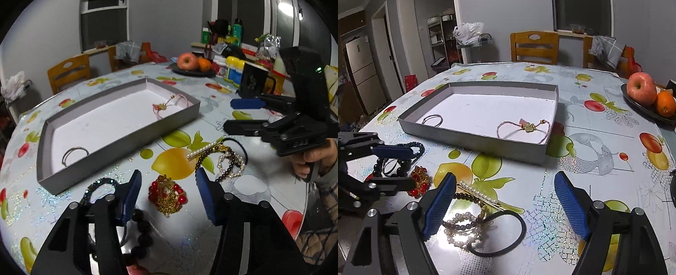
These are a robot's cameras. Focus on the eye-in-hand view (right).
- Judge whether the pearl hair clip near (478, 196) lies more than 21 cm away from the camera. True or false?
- false
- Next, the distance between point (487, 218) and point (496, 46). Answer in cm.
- 149.4 cm
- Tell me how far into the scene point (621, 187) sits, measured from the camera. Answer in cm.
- 15.0 cm
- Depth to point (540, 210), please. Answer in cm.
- 14.8 cm
